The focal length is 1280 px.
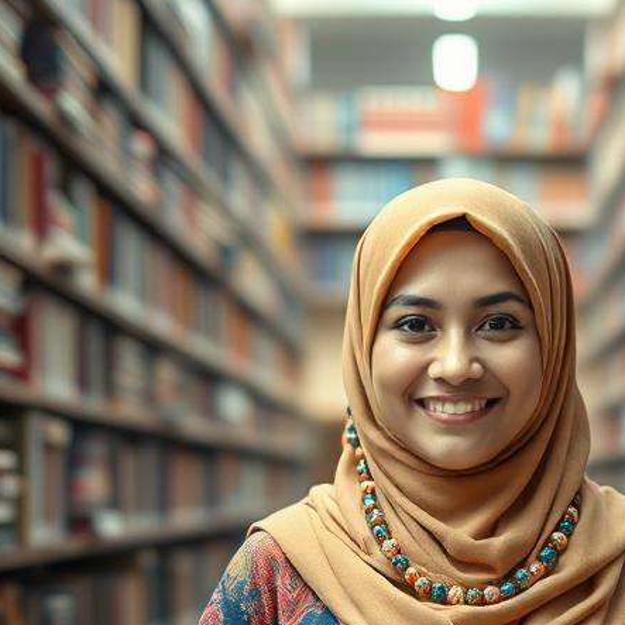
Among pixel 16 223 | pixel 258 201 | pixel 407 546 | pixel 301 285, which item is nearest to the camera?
pixel 407 546

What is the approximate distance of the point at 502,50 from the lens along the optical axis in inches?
275

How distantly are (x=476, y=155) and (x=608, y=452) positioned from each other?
172cm

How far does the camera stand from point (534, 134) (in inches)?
268

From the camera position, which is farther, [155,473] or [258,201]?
[258,201]

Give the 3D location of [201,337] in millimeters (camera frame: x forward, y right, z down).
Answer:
(4471, -375, 92)

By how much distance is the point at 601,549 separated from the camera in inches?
45.5

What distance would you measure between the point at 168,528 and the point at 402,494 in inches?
108

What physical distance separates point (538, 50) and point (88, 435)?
4.60 m

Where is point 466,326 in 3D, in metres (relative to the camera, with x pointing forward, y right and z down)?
(1.19, 0.14, 0.01)

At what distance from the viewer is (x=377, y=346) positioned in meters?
1.23

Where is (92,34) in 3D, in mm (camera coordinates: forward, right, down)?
(3005, -478, -606)

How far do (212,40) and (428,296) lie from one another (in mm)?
3648

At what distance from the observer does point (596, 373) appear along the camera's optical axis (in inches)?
265

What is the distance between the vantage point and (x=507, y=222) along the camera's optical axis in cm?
121

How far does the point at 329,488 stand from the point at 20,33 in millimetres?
1495

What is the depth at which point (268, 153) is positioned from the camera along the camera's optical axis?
5961 millimetres

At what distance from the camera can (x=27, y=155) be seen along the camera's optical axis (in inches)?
100

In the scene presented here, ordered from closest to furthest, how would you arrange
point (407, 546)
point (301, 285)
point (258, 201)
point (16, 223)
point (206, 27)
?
point (407, 546) → point (16, 223) → point (206, 27) → point (258, 201) → point (301, 285)

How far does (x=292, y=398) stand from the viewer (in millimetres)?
6890

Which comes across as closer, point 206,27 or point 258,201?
point 206,27

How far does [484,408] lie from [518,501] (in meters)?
0.11

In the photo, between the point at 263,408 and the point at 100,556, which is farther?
the point at 263,408
